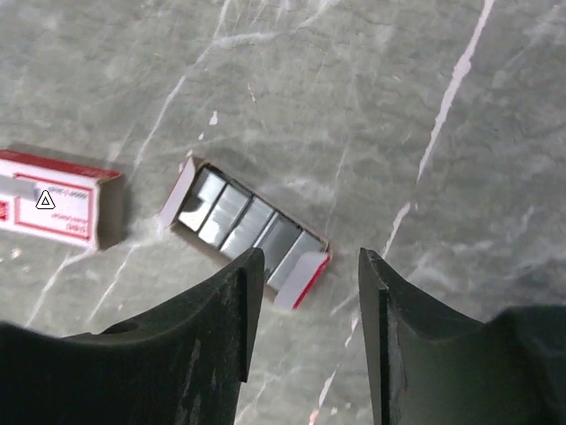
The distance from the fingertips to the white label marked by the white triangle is 14.1 cm.
